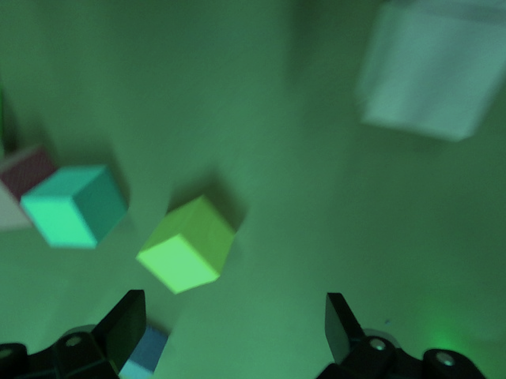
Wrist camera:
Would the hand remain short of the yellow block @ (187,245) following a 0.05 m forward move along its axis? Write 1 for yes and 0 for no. 1
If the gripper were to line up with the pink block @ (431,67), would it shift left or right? Right
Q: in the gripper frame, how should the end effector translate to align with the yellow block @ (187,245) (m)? Left: 0.050 m, then up: 0.006 m
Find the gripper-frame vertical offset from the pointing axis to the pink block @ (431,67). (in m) Up: 0.127 m
